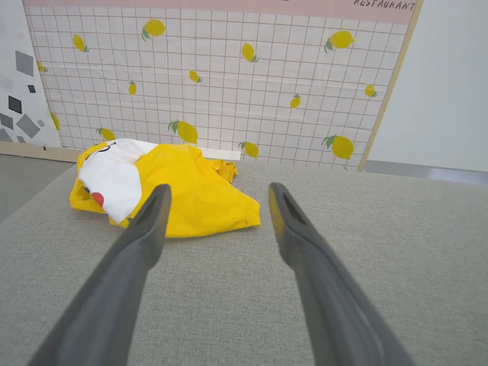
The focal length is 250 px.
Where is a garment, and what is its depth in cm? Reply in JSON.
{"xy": [190, 193], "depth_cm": 29.9}
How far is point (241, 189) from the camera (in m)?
0.383
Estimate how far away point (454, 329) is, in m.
0.205
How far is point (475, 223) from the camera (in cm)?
32.8
